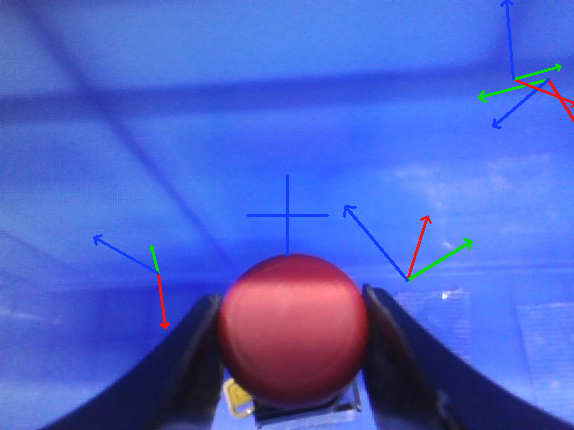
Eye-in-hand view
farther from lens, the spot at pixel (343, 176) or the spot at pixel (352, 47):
The spot at pixel (343, 176).
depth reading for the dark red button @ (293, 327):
10.5 cm.
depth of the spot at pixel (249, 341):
10.4 cm.
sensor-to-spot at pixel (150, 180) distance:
12.5 cm.
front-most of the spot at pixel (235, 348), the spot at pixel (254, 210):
The spot at pixel (235, 348).
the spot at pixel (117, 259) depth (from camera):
18.6 cm.
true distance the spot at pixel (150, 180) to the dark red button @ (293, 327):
5.8 cm.
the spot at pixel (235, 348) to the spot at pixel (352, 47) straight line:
7.1 cm.
